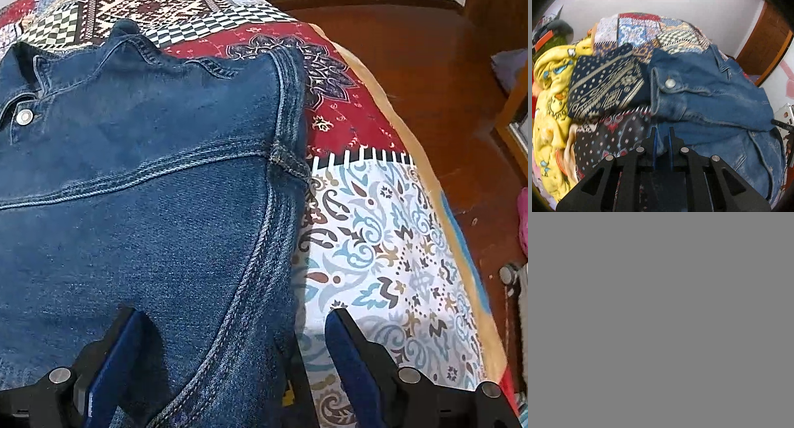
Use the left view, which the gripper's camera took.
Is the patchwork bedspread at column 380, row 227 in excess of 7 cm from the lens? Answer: yes
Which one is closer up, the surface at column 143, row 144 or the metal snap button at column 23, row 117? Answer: the surface at column 143, row 144
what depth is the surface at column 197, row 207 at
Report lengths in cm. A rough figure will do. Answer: 14 cm
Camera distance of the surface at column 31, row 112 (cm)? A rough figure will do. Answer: 21 cm
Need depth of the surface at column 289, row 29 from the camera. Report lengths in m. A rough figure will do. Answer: 0.27 m
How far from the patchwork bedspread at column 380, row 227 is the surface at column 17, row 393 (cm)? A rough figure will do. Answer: 17 cm
